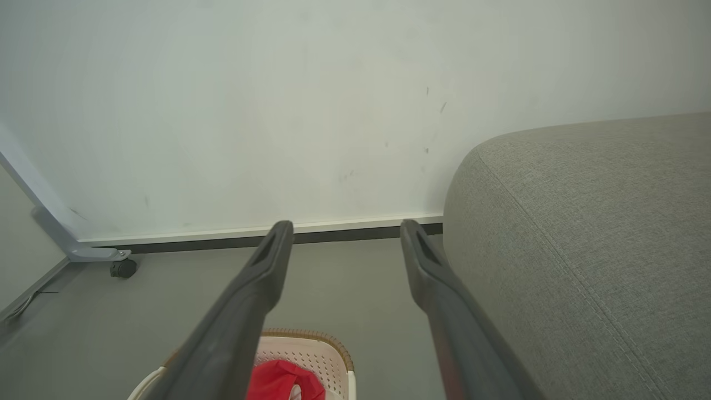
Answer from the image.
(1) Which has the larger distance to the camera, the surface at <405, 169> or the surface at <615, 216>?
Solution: The surface at <405, 169>
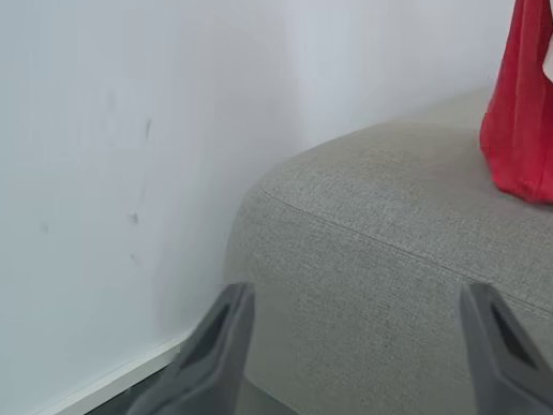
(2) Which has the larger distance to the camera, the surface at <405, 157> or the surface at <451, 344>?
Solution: The surface at <405, 157>
